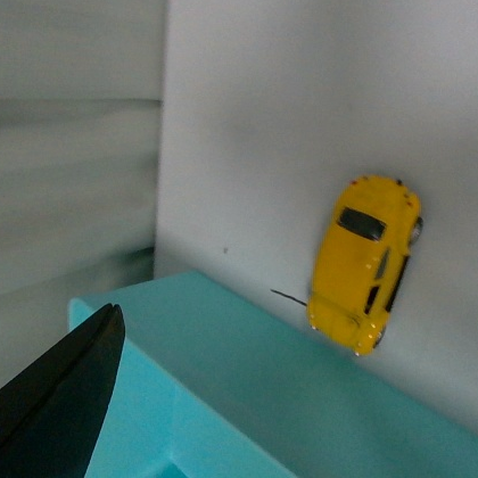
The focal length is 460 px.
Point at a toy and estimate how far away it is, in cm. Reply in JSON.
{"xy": [363, 262], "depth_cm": 23.7}
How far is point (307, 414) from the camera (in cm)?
24.4
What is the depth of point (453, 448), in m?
0.242
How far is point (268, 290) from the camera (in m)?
0.338
